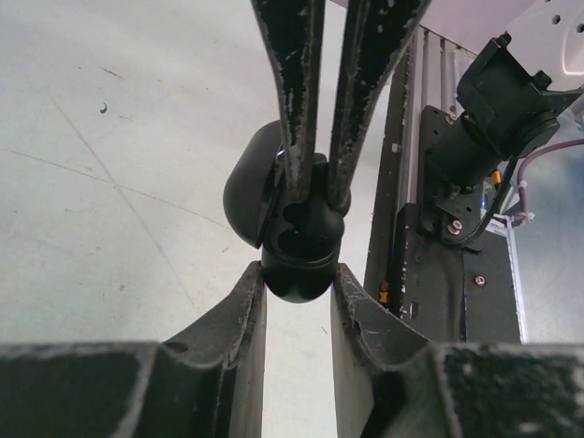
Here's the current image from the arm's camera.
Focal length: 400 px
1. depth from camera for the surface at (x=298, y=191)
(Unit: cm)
10.7 cm.
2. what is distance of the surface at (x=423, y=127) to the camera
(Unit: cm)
46.1 cm.
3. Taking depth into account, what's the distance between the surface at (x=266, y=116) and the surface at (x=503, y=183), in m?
0.238 m.
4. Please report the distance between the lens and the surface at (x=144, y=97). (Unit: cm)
36.3 cm.
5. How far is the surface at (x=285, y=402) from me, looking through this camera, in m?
0.259 m.
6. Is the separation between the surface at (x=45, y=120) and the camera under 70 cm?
Yes.
